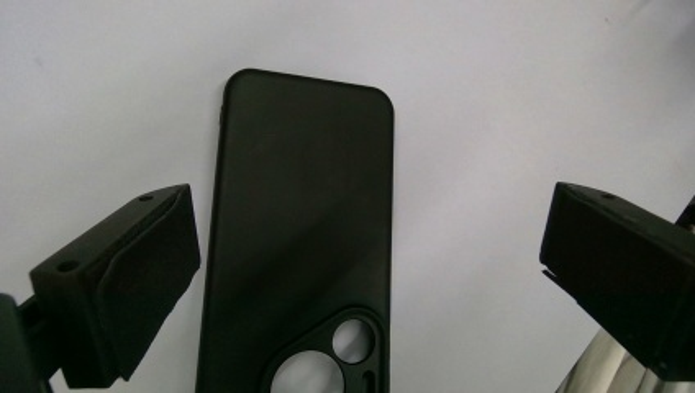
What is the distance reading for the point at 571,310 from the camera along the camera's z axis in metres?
0.192

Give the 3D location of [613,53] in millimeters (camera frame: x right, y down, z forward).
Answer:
(171, -93, 227)

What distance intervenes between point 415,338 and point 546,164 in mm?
122

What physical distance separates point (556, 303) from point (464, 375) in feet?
0.215

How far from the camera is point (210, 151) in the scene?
156 mm

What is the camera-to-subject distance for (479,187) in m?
0.187

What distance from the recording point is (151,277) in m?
0.066

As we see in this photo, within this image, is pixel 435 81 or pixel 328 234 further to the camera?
pixel 435 81

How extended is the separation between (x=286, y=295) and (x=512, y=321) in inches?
4.64

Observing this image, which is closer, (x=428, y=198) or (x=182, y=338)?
(x=182, y=338)

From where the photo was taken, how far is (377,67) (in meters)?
0.182

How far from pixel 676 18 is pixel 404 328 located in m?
0.285

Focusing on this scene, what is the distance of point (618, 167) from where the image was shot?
0.214 metres

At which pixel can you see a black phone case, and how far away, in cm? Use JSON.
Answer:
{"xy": [299, 238], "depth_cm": 15.0}

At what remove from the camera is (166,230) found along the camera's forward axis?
0.234 ft

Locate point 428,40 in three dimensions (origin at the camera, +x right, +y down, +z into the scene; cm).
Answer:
(4.4, -8.5, 19.2)

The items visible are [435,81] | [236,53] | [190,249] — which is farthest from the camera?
[435,81]

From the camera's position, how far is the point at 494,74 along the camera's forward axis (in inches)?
7.88
